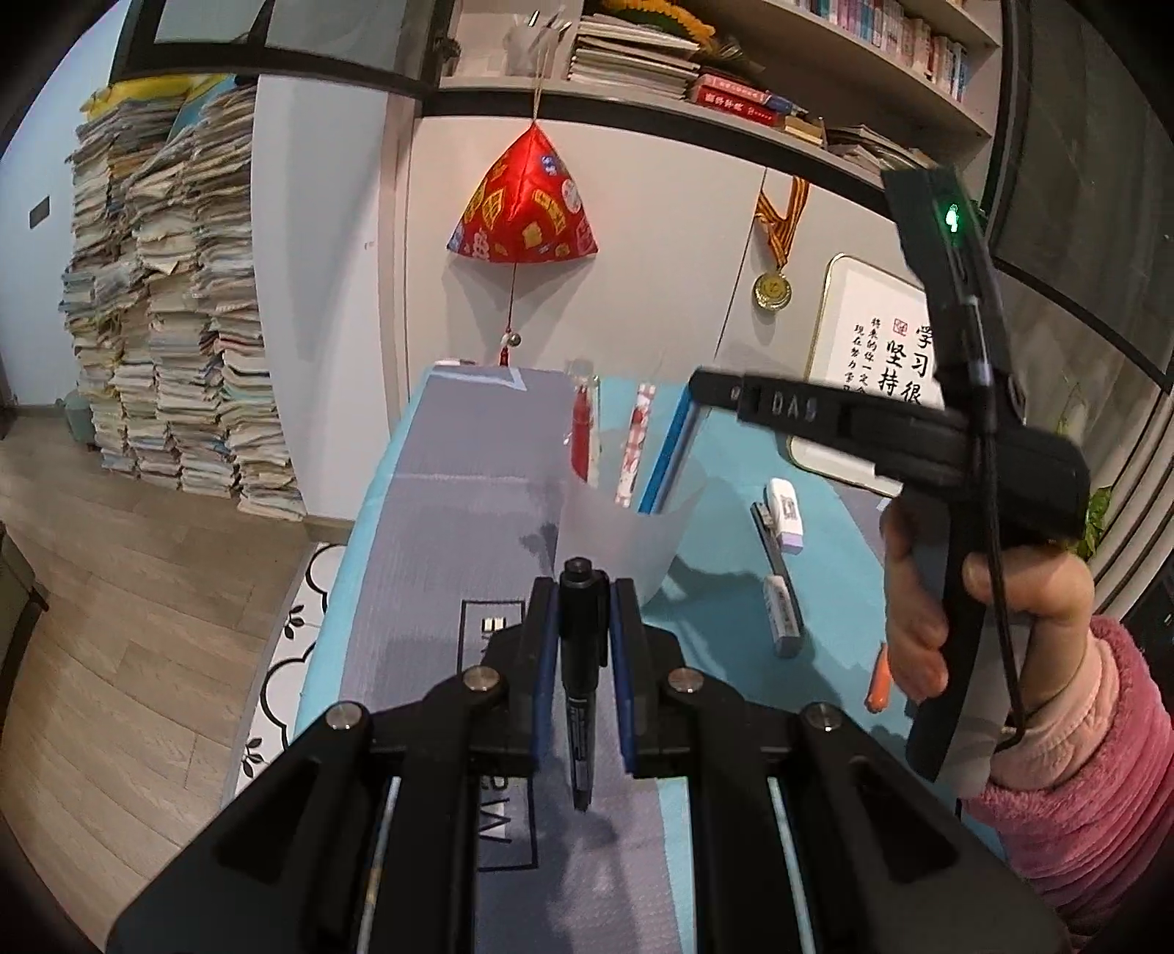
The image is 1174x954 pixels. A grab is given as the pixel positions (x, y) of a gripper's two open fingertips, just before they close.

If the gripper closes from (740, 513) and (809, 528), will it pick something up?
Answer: Yes

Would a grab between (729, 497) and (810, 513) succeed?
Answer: Yes

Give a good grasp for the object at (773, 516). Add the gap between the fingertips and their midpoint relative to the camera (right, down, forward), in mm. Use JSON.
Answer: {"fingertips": [[731, 503], [812, 522]], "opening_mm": 81, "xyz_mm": [161, 30, 372]}

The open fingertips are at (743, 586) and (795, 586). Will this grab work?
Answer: Yes

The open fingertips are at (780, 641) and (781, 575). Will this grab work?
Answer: No

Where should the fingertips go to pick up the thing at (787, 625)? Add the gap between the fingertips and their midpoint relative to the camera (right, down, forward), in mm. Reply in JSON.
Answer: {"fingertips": [[773, 569], [793, 666]], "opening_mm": 86, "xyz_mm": [137, 96, 288]}

